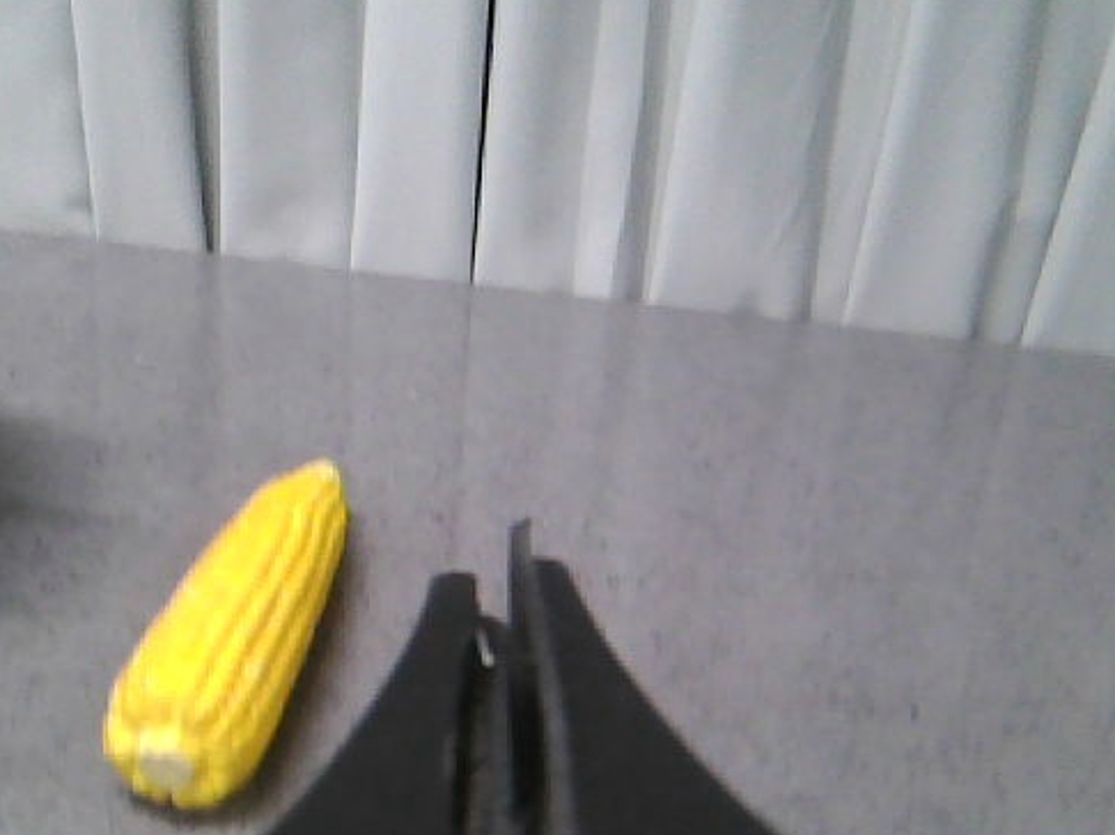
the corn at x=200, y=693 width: 0.048 metres
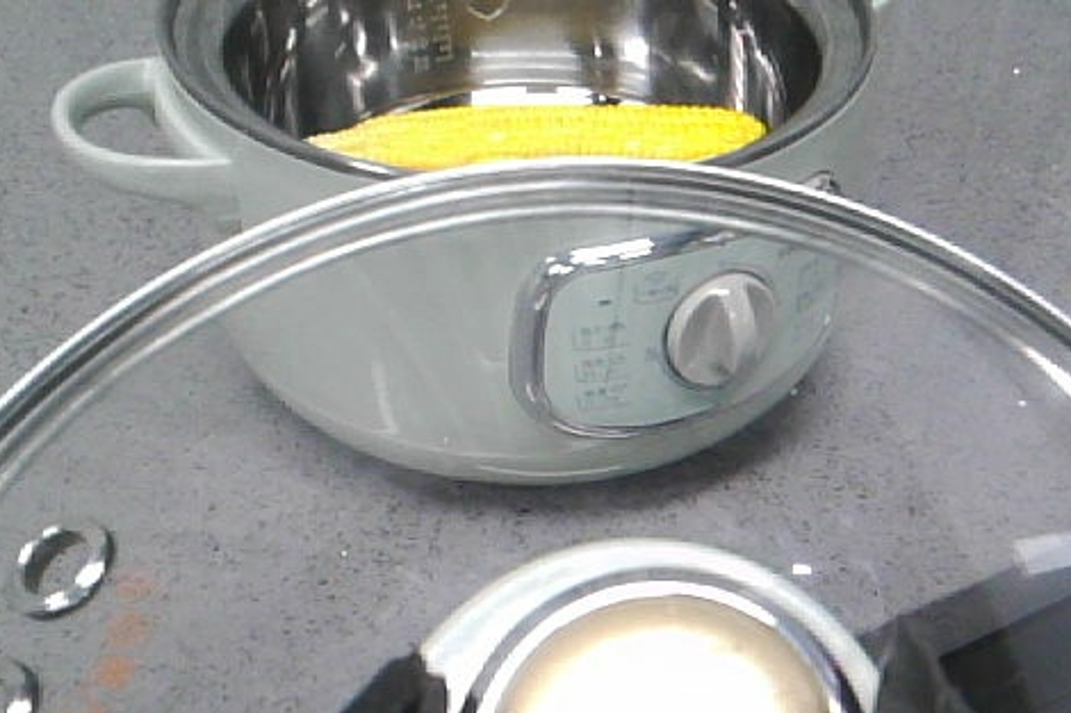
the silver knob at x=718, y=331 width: 0.039 metres
